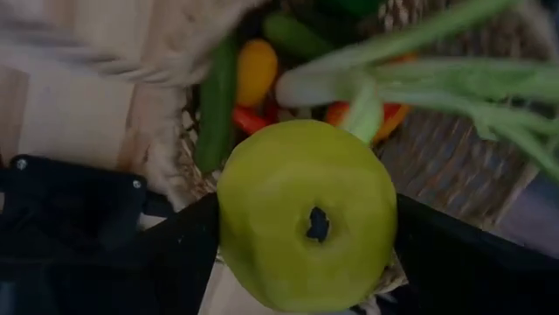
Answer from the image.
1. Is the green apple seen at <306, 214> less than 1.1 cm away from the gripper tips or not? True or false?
False
